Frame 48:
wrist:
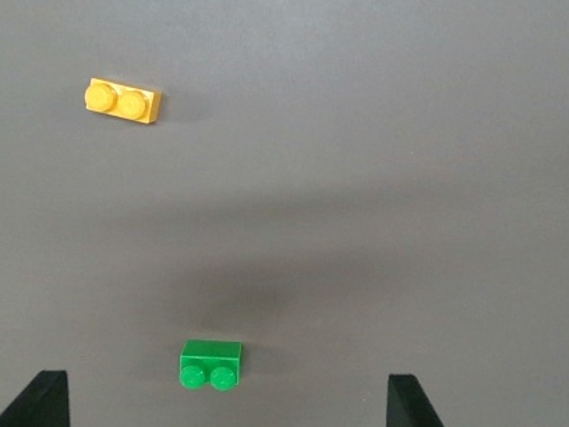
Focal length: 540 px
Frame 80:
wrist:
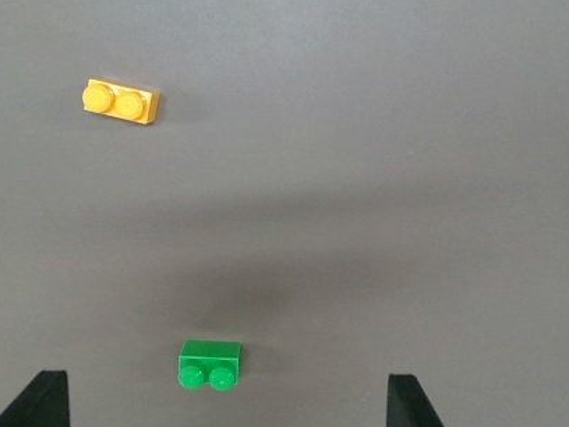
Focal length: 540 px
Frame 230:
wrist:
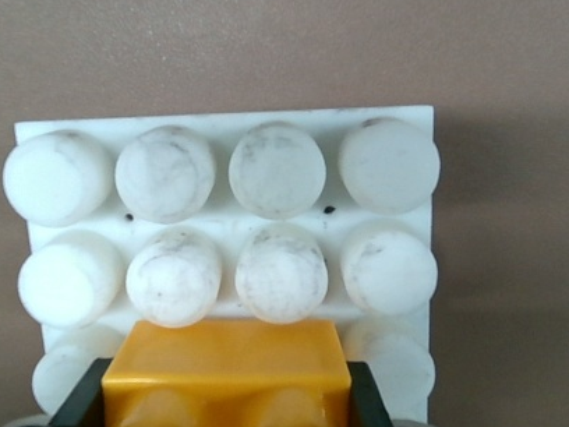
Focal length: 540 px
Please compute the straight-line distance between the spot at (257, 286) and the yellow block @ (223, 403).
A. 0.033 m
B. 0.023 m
A.
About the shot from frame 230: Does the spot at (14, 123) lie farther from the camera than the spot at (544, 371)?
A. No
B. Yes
A.
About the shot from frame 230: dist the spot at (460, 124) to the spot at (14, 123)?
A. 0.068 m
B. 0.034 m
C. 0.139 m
C.
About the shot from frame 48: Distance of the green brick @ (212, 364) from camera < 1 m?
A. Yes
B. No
A.
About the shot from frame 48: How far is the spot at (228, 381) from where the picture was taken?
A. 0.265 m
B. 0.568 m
B.
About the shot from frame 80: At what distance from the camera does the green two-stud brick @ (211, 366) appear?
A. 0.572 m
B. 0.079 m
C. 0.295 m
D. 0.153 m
A.
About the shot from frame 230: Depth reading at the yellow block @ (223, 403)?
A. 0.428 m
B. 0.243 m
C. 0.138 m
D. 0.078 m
C.
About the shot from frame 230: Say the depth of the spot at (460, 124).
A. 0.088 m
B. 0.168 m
B.
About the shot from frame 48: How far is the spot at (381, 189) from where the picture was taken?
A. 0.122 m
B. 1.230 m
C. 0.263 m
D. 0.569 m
D.
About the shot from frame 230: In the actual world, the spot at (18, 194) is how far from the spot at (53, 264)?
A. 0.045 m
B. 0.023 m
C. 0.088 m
B.
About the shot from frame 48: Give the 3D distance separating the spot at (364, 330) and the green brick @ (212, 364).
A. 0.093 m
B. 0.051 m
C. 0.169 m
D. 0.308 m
C.
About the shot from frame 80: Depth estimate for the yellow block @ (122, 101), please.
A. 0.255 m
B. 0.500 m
B.
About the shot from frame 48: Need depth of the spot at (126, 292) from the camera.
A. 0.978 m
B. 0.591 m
B.
